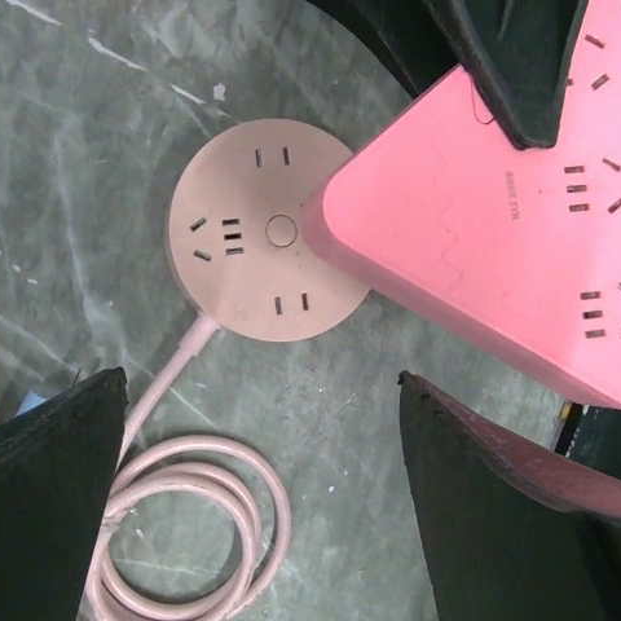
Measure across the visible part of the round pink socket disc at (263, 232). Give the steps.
Actual size ≈ 9.8 cm
Opposite edges: (250, 121), (277, 341)
Size in the image = √((277 − 250)² + (341 − 121)²) = 222 px
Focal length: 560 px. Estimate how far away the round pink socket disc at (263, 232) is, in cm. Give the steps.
Distance from the camera = focal length × actual size / size in the image = 560 × 9.8 / 222 = 24.7 cm
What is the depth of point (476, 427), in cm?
10.2
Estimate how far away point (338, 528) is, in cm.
29.8
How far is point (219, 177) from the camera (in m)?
0.24
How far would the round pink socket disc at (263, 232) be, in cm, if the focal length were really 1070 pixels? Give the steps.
Distance from the camera = focal length × actual size / size in the image = 1070 × 9.8 / 222 = 47.2 cm
